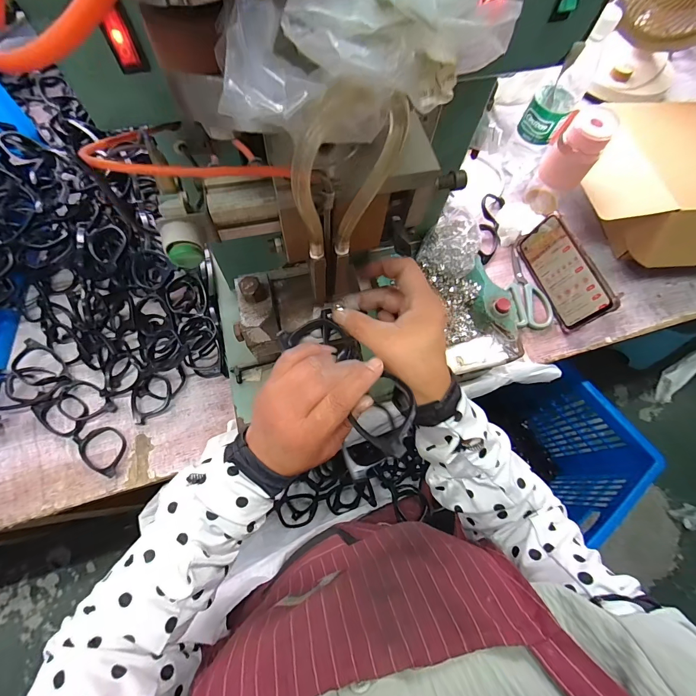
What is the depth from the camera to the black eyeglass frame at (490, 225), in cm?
58.1
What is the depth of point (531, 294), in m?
0.544
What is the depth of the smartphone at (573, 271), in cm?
51.7
